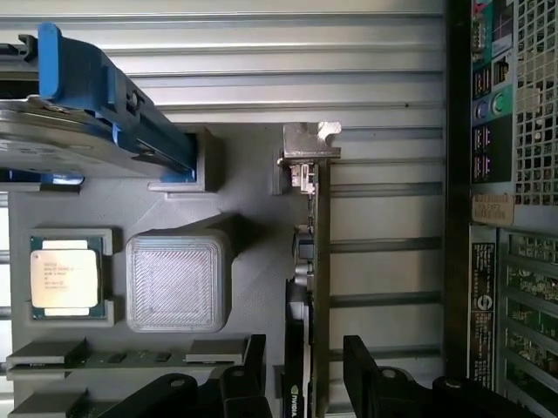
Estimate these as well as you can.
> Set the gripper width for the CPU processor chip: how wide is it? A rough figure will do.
The CPU processor chip: about 42 millimeters.
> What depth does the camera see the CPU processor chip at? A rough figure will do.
The depth is 219 millimeters.
